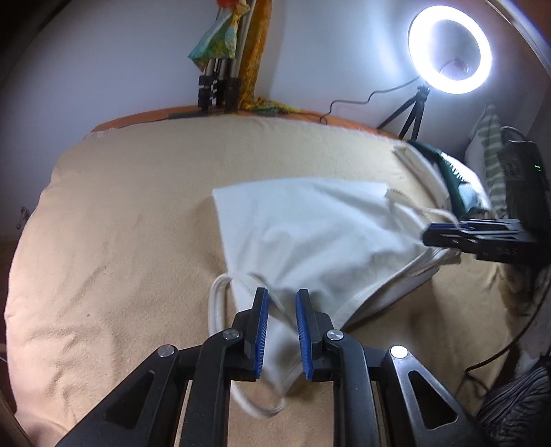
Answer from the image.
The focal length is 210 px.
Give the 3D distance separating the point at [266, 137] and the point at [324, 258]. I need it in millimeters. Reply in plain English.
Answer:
About 225 millimeters, straight-line.
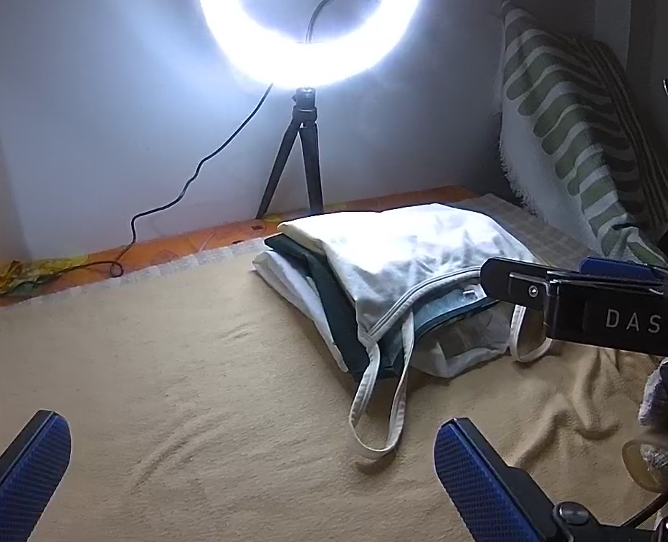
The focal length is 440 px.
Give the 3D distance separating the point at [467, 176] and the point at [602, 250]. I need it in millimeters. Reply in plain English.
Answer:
About 330 millimeters, straight-line.
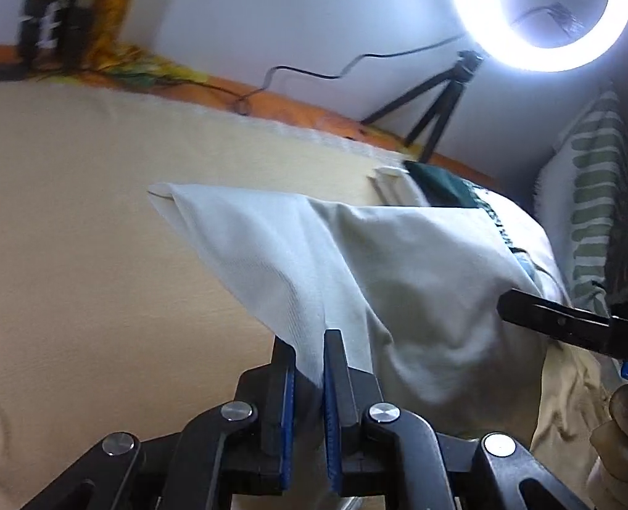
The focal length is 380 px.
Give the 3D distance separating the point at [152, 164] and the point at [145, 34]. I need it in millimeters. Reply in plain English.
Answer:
About 198 millimeters, straight-line.
